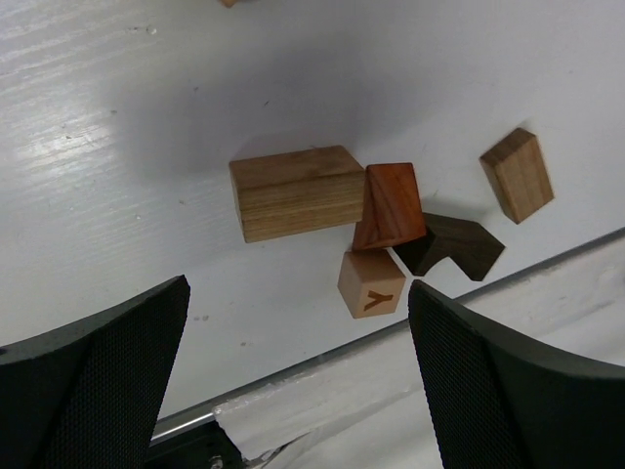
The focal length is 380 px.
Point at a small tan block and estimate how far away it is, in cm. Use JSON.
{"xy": [372, 282], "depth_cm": 22.2}
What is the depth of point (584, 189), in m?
0.28
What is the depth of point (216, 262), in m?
0.22
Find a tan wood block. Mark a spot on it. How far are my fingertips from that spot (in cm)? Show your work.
Where the fingertips would meet: pixel (295, 282), depth ≈ 14.9 cm
Tan wood block: pixel (513, 165), depth ≈ 22.3 cm
Forward = object depth - fingertip depth = 22.3 - 14.9 = 7.4 cm
Right of the fingertips ≈ 12.5 cm
Down from the fingertips ≈ -6.0 cm
Distance = √(forward² + right² + down²) = √(7.4² + 12.5² + (-6.0)²) = 15.7 cm
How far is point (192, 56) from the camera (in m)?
0.15
